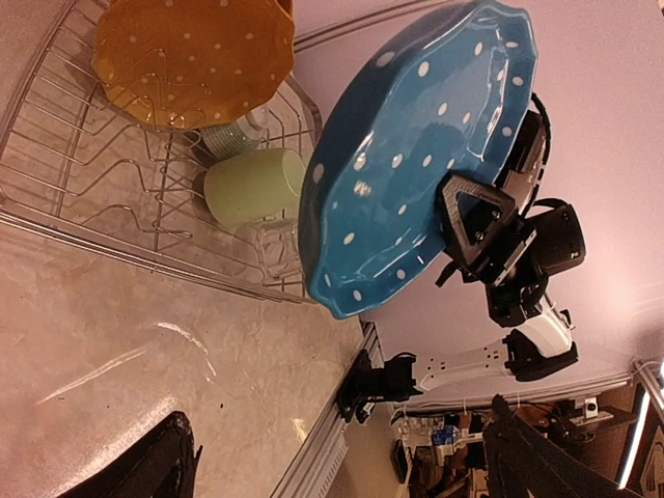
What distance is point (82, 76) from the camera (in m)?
0.278

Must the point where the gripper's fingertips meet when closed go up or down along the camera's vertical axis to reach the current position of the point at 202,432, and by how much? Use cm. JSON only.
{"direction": "down", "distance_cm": 15.3}

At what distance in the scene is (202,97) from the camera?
345mm

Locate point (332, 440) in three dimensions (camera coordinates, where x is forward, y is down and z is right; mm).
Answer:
(624, 356, -1)

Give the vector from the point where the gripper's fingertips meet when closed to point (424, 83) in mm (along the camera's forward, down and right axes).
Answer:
(53, -124, 39)

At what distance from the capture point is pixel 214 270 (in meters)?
0.437

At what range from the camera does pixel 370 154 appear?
152 millimetres

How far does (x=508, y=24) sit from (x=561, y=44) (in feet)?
2.333

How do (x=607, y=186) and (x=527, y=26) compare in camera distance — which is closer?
(x=527, y=26)

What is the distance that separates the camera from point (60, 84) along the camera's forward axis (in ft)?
0.833

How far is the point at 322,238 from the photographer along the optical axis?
0.135 metres

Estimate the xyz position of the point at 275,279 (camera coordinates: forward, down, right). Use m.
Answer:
(0.555, 0.046, -0.088)

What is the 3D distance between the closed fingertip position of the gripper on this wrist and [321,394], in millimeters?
567

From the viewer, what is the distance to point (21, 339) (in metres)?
0.202

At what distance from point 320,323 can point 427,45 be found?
603 millimetres

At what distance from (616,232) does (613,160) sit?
16.7 cm

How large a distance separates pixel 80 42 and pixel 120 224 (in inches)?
7.95

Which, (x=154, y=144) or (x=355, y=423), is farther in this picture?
(x=355, y=423)

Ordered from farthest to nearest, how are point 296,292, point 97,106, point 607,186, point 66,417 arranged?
point 607,186 > point 296,292 > point 97,106 > point 66,417

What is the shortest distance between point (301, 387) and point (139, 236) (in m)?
0.362

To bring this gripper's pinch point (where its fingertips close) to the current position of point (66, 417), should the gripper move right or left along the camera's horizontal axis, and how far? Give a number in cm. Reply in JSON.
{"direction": "left", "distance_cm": 21.7}

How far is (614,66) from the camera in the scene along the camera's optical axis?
1.890 ft

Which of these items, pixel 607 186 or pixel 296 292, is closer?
pixel 296 292

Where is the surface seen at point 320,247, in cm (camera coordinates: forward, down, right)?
(13.9, -0.1, -0.5)

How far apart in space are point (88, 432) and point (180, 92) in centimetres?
33.2

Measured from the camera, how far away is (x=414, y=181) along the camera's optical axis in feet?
0.651

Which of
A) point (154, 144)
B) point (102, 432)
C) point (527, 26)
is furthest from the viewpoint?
point (154, 144)
